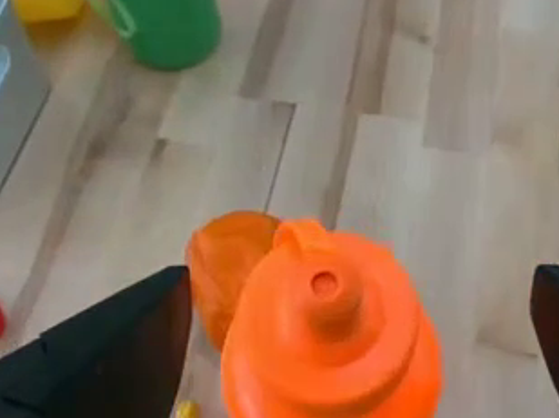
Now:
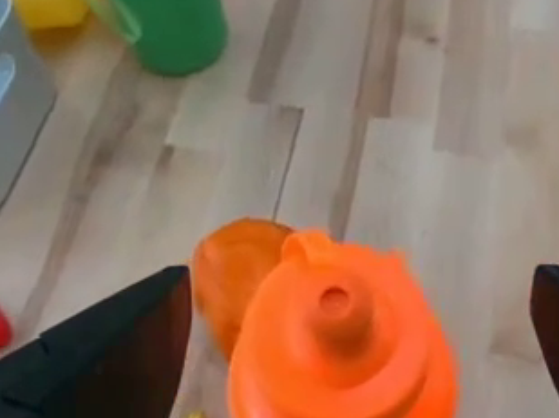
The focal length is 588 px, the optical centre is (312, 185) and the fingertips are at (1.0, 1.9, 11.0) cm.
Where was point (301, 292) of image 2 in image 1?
[291, 277]
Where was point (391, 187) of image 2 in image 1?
[380, 182]
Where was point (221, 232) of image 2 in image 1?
[213, 224]
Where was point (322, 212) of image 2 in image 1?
[313, 206]
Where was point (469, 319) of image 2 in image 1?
[455, 311]
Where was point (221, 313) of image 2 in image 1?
[213, 304]
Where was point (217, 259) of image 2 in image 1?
[210, 251]
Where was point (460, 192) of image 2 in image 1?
[448, 188]
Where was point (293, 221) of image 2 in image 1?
[284, 214]
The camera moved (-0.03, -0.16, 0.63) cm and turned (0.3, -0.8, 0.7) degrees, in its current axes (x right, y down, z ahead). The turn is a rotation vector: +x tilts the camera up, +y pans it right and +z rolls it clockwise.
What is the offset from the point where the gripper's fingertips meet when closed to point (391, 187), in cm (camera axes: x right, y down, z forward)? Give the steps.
In image 1: (380, 182)
Lens distortion: small
Corrected for the turn = (380, 182) rotated by (-0.3, 0.8, -0.7) degrees = (388, 184)
Shift in x = 388 - 391 = -3 px, too small to triangulate
Estimated depth: about 36.1 cm
Right of the camera = (x - centre x) * depth / focal length = (391 - 312) * 36.1 / 588 = 4.9 cm
Down from the camera = (y - centre y) * depth / focal length = (187 - 185) * 36.1 / 588 = 0.1 cm
Offset = (right, down, depth) - fingertips = (4.9, 0.1, 36.1) - (1.0, 1.9, 11.0) = (3.9, -1.8, 25.1) cm
Between the fingers? no
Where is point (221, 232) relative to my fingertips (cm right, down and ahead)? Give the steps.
In image 1: (213, 224)
Lens distortion: small
Corrected for the turn = (213, 224) rotated by (-0.3, 0.8, -0.7) degrees = (222, 228)
Shift in y = 228 - 232 = -4 px, too small to triangulate
Estimated depth: about 28.8 cm
Right of the camera = (x - centre x) * depth / focal length = (221 - 312) * 28.8 / 588 = -4.5 cm
Down from the camera = (y - centre y) * depth / focal length = (232 - 185) * 28.8 / 588 = 2.3 cm
Offset = (right, down, depth) - fingertips = (-4.5, 2.3, 28.8) - (1.0, 1.9, 11.0) = (-5.5, 0.4, 17.8) cm
Between the fingers? no
